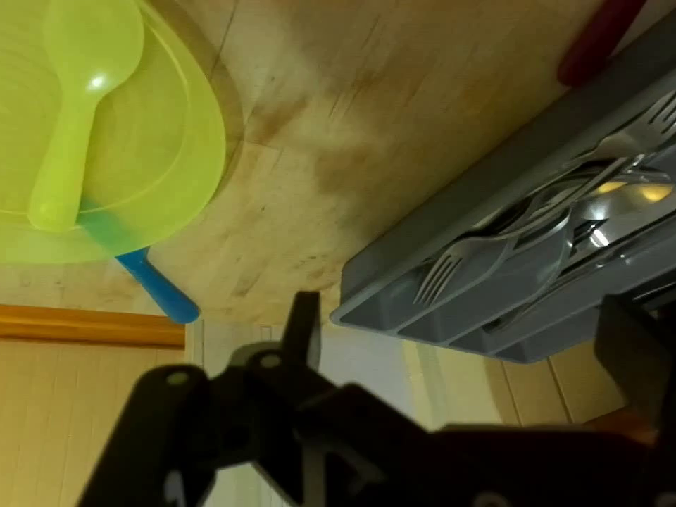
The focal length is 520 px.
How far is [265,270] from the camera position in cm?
38.4

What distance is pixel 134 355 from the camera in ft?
8.829

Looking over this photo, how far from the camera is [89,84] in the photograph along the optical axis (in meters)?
0.217

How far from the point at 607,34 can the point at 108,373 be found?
275.7 centimetres

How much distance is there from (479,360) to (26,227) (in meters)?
0.699

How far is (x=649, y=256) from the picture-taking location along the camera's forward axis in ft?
1.243

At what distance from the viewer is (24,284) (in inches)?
14.07

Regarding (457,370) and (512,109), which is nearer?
(512,109)

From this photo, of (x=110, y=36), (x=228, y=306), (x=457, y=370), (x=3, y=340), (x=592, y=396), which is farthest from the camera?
(x=3, y=340)

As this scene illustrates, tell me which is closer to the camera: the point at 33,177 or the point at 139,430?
the point at 139,430

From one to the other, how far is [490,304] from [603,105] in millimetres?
195

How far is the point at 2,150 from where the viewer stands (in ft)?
0.831

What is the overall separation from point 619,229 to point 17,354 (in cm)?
272.7

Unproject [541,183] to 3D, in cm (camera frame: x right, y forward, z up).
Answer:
(11.5, 28.8, 4.0)

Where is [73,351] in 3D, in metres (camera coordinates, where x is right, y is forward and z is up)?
(-1.285, 2.575, -0.476)

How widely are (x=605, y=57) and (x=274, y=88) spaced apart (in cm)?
16.2

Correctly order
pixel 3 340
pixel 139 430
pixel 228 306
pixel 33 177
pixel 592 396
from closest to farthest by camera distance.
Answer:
pixel 139 430 → pixel 33 177 → pixel 228 306 → pixel 592 396 → pixel 3 340

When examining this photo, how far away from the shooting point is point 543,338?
478 millimetres

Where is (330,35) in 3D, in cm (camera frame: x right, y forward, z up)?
(-0.3, 22.4, 9.4)

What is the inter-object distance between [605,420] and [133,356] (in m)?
2.638

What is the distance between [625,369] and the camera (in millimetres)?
139

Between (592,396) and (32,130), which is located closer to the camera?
(32,130)

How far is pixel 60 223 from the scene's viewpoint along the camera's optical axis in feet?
0.943
